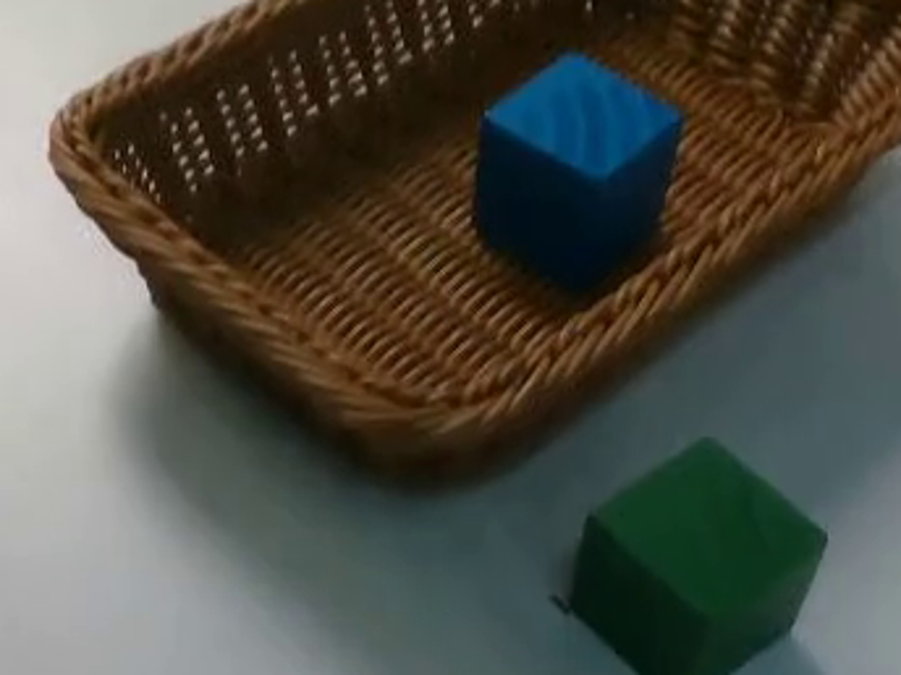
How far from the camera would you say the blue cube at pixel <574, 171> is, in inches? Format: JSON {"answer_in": 20.4}
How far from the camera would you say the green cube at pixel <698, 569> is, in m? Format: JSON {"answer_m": 0.443}
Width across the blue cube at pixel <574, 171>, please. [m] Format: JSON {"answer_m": 0.074}
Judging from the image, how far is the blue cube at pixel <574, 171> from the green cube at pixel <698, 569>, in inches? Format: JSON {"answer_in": 6.0}
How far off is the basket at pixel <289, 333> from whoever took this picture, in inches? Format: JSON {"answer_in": 18.4}
